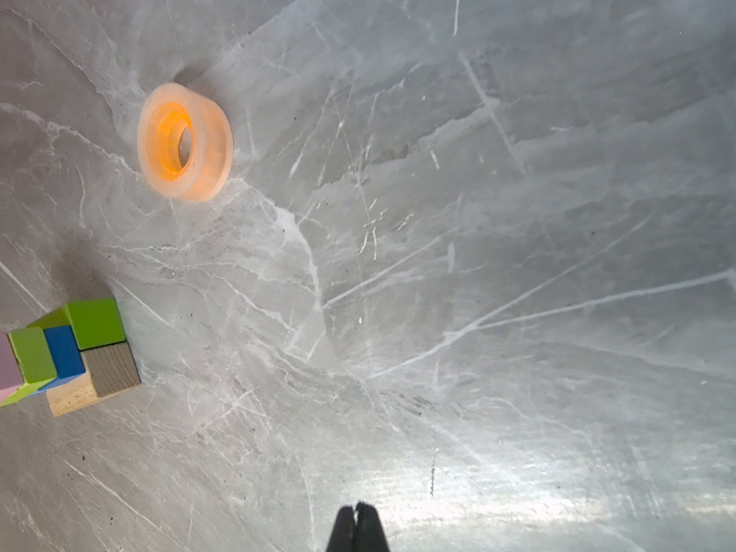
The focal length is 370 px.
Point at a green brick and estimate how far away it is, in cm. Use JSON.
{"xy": [95, 320], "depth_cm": 23.9}
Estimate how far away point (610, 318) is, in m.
0.128
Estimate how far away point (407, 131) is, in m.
0.151
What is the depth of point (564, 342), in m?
0.136
